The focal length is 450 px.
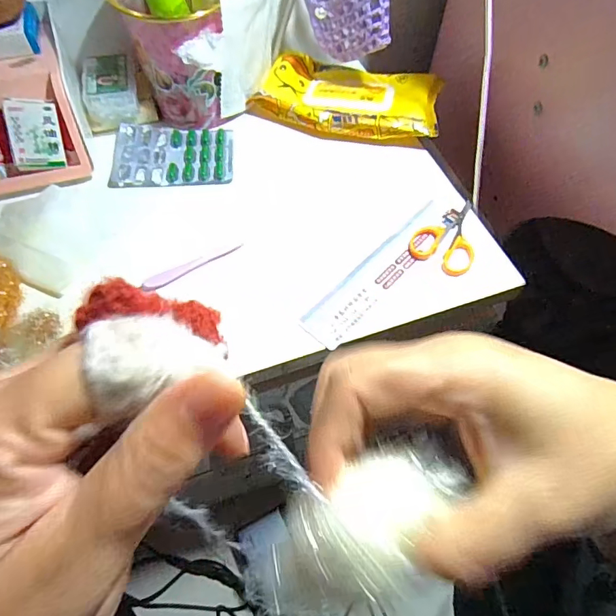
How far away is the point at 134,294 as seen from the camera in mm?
131

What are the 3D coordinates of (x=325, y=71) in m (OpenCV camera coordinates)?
(0.021, -0.284, 0.539)

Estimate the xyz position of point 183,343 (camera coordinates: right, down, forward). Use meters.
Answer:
(-0.036, 0.010, 0.131)

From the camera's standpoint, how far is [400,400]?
0.158 m

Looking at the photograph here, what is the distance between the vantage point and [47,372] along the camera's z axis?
0.110 meters

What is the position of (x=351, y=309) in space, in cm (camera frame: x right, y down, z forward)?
(3.6, 0.1, 37.3)

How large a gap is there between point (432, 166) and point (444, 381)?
1.186 ft

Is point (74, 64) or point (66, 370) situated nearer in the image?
point (66, 370)

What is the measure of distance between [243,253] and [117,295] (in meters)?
0.277

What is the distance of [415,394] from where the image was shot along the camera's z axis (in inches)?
6.19

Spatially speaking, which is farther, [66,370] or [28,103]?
[28,103]

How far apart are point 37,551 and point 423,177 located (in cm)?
43.7

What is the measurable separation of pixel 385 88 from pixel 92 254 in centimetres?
35.4

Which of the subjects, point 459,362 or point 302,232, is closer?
point 459,362

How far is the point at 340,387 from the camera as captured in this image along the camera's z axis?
6.30 inches

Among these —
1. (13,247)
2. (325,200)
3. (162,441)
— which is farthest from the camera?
(325,200)

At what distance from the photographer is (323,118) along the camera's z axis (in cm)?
46.8

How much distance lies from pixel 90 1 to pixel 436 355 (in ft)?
1.786

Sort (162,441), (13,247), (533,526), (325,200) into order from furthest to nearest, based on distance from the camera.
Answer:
(325,200) > (13,247) > (533,526) > (162,441)

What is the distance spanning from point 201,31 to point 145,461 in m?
0.410

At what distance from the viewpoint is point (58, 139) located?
0.416 m

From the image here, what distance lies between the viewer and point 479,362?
0.161 m

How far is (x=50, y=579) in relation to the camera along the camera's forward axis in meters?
0.104
